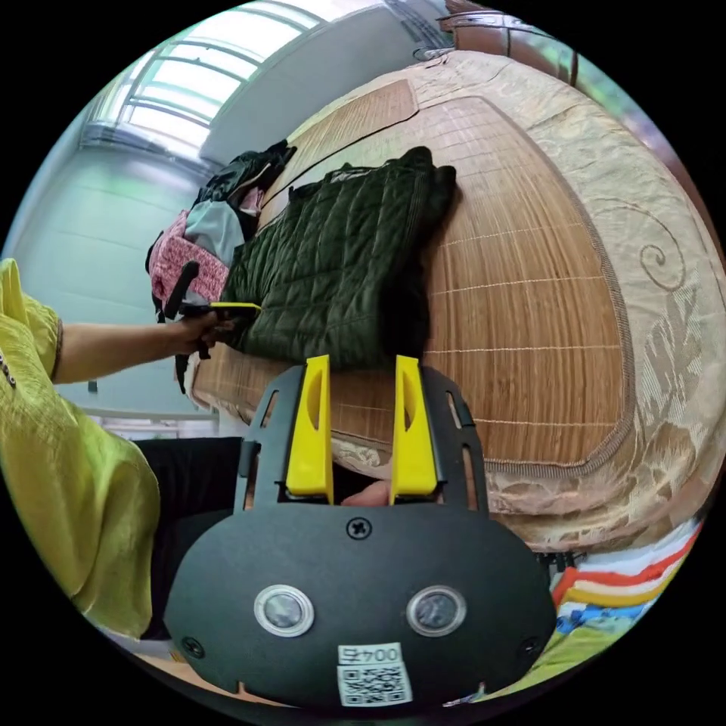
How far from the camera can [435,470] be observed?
6.3cm

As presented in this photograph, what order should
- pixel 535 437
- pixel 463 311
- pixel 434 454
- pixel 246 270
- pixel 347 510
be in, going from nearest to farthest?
pixel 347 510
pixel 434 454
pixel 535 437
pixel 463 311
pixel 246 270

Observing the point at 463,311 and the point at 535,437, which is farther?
the point at 463,311

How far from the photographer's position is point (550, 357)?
0.421 ft

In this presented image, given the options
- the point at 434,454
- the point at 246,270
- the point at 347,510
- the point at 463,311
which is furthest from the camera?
the point at 246,270

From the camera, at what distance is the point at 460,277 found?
185 mm

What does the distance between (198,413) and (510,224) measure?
2315 millimetres

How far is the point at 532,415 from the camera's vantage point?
13.2cm

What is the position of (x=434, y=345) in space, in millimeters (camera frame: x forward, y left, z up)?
(194, -68, 20)

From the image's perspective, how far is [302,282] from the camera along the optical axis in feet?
0.921

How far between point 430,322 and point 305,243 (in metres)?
0.237

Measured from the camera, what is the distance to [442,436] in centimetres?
7.3

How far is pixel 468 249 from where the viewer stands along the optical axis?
18.2cm

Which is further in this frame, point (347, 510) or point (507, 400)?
point (507, 400)

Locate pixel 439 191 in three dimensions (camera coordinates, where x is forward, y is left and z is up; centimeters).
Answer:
(18.7, -8.9, 20.5)

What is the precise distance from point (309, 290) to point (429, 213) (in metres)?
0.178

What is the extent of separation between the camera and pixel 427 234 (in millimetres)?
210

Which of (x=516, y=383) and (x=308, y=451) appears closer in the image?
(x=308, y=451)

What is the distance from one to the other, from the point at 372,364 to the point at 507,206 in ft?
0.753

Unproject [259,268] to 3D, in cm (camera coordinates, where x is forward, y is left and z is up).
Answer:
(39.6, 22.6, 21.4)

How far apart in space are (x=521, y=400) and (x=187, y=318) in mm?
496

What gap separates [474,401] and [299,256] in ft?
1.005

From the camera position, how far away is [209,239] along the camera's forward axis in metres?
0.524
